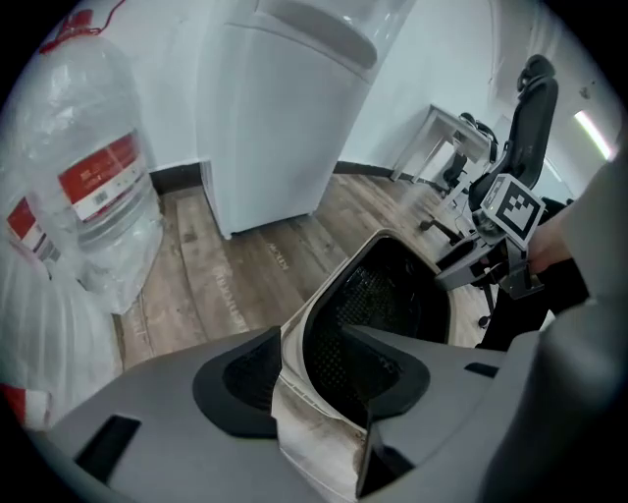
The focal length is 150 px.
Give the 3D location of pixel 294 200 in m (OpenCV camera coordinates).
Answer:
(-0.050, -0.138, 0.376)

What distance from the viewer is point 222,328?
0.752ft

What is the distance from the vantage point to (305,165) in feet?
0.986

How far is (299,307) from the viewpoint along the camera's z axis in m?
0.303

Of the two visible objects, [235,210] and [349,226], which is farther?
[349,226]

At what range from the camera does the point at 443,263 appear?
0.712 ft

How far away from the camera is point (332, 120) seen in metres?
0.236

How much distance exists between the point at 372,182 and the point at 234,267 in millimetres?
1034

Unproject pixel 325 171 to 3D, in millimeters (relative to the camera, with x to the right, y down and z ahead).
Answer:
(29, -211, 354)

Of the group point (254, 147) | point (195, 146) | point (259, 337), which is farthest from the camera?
point (195, 146)

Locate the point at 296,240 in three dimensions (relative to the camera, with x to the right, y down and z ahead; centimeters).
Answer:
(-4.8, -3.6, 41.1)

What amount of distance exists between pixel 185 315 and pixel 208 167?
276 mm

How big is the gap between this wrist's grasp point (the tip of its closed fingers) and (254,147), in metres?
0.268

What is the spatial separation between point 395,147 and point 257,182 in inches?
47.07

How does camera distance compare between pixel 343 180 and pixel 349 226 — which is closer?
pixel 349 226

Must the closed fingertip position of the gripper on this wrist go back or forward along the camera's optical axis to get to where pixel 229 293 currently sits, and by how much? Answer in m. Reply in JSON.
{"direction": "forward", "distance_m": 0.161}

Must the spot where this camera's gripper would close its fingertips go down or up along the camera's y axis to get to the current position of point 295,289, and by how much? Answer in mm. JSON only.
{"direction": "down", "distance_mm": 28}

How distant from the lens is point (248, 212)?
1.022 feet

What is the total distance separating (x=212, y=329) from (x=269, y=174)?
0.314 metres

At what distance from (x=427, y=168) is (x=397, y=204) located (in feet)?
5.596

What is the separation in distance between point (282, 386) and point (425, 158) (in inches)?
88.64

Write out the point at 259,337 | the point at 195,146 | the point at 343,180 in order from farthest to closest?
the point at 343,180 → the point at 195,146 → the point at 259,337

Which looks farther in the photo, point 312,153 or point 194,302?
point 312,153

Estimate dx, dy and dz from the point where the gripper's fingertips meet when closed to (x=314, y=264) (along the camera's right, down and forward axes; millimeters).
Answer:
(-6, -23, 271)

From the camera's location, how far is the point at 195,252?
0.956 ft

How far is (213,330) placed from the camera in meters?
0.221

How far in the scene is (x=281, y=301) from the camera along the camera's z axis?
298mm
